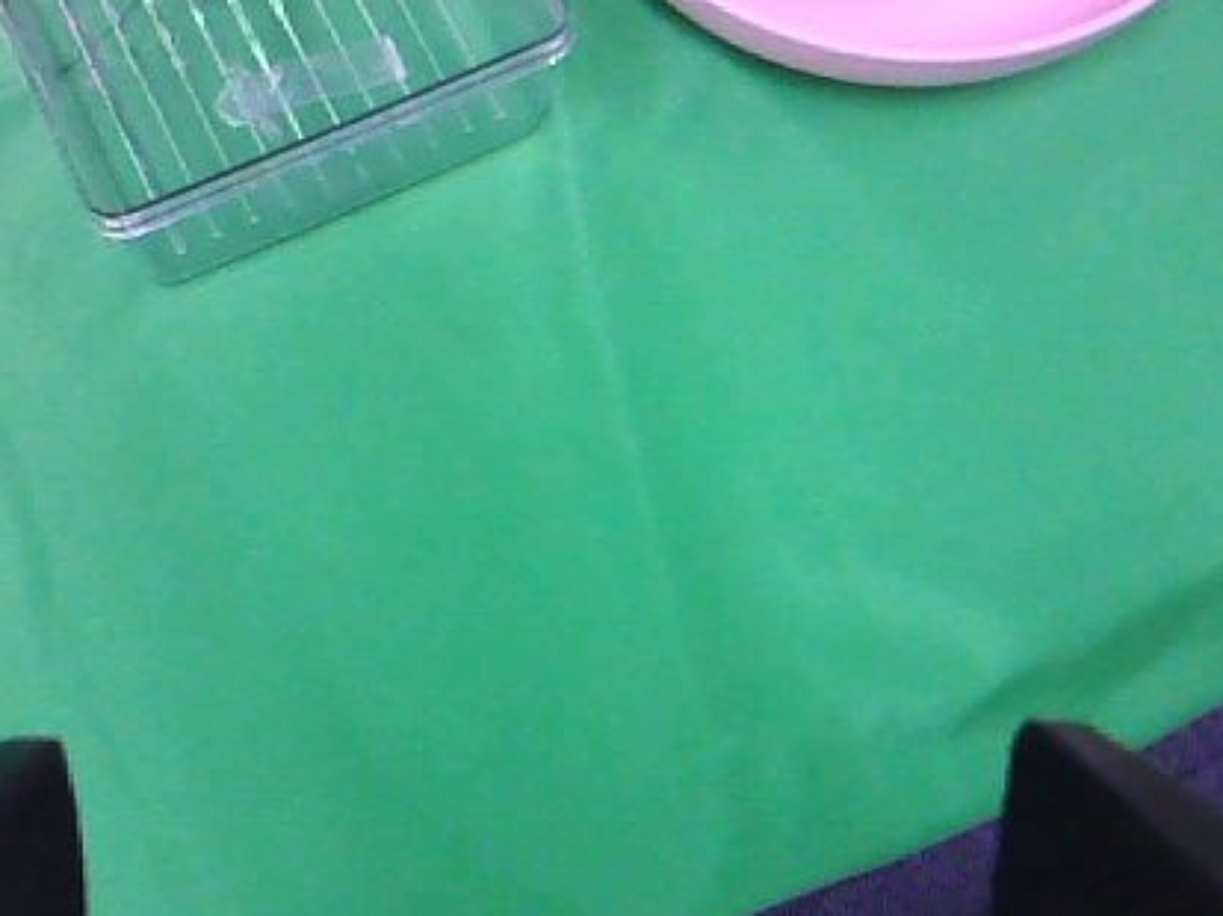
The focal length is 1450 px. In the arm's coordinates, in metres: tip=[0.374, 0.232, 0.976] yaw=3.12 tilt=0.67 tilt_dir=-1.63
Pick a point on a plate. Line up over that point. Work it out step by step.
Plate: pixel (926, 31)
Going straight down, the gripper lands at: (478, 882)
Offset right in the image ~ 0.127 m
Offset up in the image ~ 0.240 m
Image right, in the arm's axes = (cos(yaw), sin(yaw)) = (cos(3.12), sin(3.12)) = (-1.000, 0.022)
Image up, in the arm's axes = (-sin(yaw), cos(yaw)) = (-0.022, -1.000)
Move = offset right * image right + offset up * image up = 0.127 * (-1.000, 0.022) + 0.240 * (-0.022, -1.000) = (-0.132, -0.237) m
Target = tip + move = (0.374, 0.232) + (-0.132, -0.237) = (0.242, -0.005) m
Length of the move = sqrt((-0.132)**2 + (-0.237)**2) = 0.271 m
Lined up before the move (within 0.02 m)? 0.271 >= 0.02, so no
